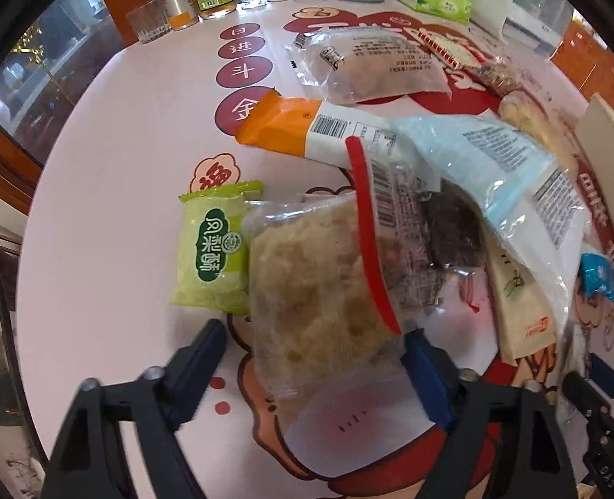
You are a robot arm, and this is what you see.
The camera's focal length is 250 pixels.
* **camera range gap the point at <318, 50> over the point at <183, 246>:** 2 centimeters.
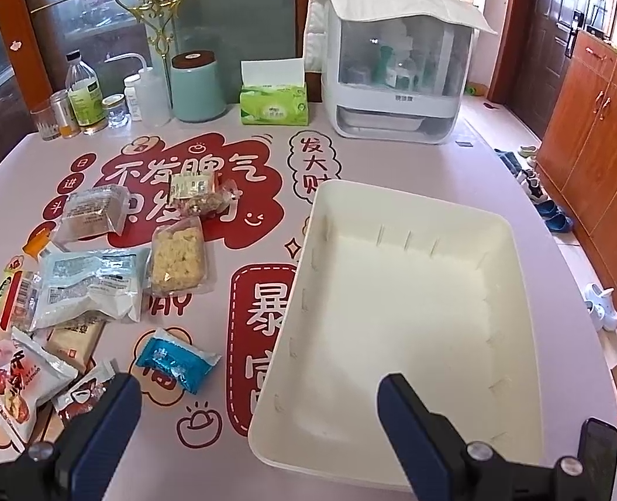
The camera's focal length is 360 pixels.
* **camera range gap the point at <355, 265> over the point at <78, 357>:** 12 centimeters.
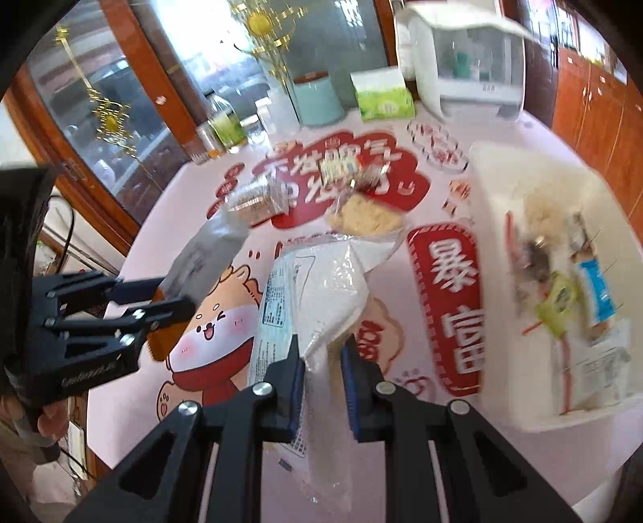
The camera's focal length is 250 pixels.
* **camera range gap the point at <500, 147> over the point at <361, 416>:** 15 centimeters.
